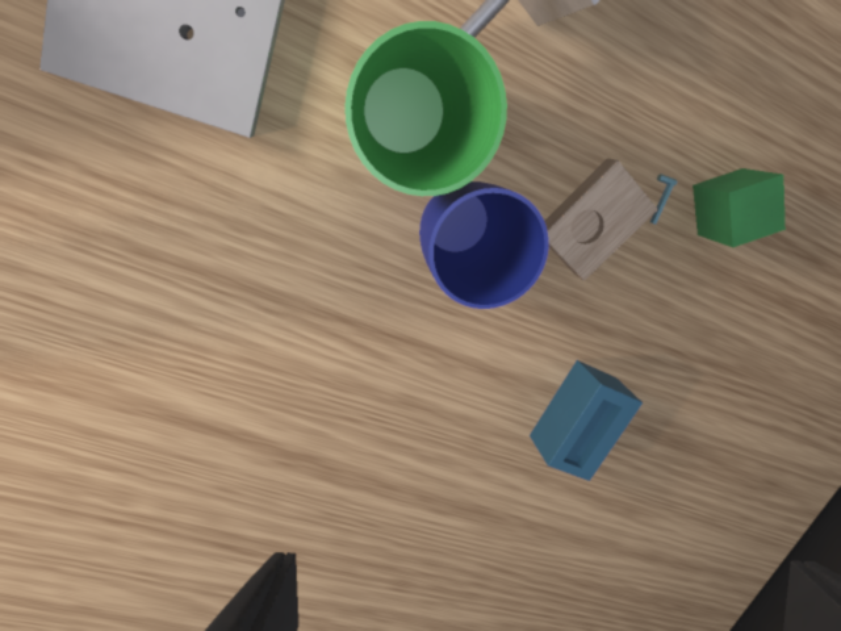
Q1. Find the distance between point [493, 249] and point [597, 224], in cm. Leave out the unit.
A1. 9

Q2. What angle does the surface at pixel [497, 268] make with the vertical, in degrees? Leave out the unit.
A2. 6

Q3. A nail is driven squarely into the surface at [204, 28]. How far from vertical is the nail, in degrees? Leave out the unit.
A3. 0

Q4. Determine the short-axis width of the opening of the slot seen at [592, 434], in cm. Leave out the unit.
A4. 2

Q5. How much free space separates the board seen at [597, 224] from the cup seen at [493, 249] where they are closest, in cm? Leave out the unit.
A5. 3

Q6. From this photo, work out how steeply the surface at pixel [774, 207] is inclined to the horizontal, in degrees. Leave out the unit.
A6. 0

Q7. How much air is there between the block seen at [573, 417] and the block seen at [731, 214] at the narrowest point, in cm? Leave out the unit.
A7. 13

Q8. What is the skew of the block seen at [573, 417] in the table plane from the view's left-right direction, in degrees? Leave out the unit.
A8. 63

